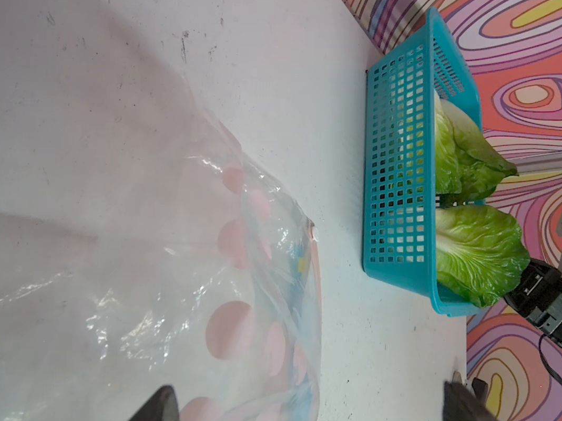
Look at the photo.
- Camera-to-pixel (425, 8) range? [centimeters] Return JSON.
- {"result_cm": 50.4}
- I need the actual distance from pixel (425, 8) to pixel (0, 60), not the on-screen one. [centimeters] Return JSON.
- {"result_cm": 51.8}
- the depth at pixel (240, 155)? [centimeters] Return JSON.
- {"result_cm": 31.2}
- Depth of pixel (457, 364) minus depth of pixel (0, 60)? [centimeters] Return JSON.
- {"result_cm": 52.2}
